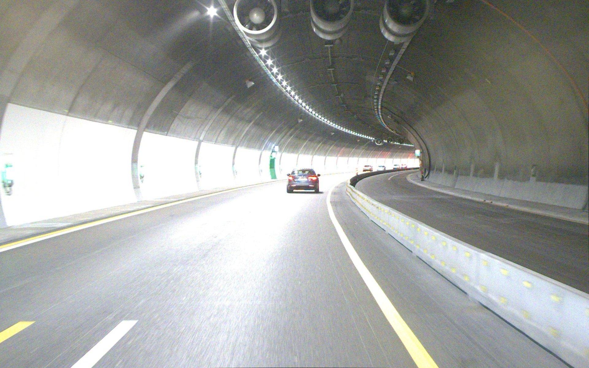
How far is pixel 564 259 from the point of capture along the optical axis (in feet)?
56.6

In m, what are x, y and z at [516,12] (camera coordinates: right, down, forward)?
(7.23, -5.39, 34.00)

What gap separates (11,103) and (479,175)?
43164mm

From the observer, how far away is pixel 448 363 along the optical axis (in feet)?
26.5

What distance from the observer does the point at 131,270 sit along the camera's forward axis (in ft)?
49.0

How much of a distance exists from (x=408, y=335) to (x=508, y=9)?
26.2m

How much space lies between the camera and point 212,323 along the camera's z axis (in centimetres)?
1009

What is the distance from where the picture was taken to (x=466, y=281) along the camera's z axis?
12.8 meters

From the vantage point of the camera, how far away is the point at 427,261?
16.8m

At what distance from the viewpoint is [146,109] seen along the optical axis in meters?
42.0

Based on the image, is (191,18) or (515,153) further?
(515,153)

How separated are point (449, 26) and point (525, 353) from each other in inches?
1395

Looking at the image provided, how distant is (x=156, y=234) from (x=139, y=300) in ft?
36.7

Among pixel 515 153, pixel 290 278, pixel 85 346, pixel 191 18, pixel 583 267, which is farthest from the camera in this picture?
pixel 515 153

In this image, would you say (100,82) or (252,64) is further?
(252,64)

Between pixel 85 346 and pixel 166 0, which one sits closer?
pixel 85 346

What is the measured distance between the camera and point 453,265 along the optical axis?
14187 millimetres

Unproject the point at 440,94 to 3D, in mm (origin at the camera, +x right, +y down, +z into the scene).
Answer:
(9322, -5390, 66197)

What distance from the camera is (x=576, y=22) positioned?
30.2m

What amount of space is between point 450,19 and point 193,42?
33.0 feet

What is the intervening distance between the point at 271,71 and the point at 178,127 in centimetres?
1286

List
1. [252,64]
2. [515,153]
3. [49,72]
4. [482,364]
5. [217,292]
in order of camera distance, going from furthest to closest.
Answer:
[252,64], [515,153], [49,72], [217,292], [482,364]

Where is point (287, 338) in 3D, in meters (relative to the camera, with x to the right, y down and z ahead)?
(-0.04, 1.37, 9.21)
